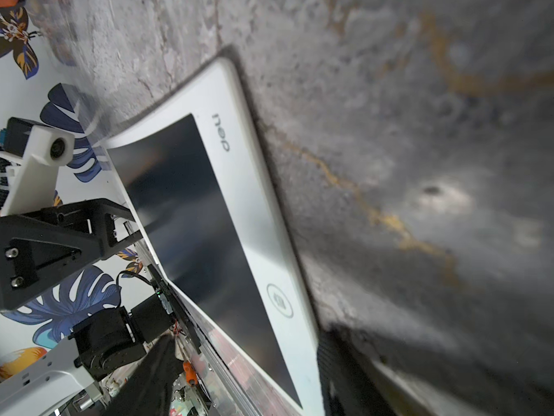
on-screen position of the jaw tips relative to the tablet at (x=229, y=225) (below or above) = below
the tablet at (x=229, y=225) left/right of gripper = left
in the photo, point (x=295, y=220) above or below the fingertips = above
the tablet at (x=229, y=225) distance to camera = 11.4 centimetres
